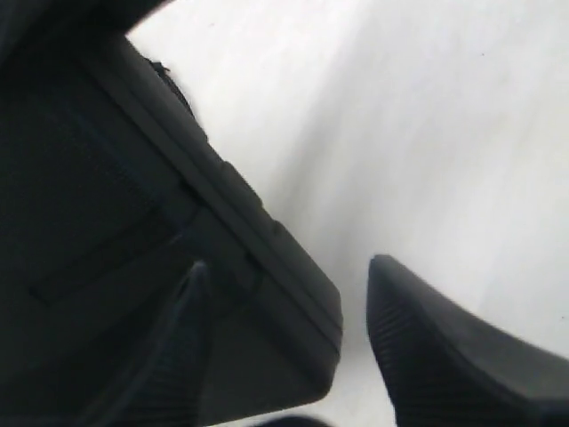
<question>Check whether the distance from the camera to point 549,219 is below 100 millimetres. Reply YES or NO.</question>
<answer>NO.</answer>
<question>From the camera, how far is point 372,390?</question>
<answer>246 millimetres.</answer>
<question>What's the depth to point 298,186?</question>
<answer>300 millimetres.</answer>
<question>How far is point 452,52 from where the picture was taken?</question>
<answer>277 millimetres.</answer>
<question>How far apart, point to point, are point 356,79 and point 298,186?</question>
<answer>83 millimetres.</answer>
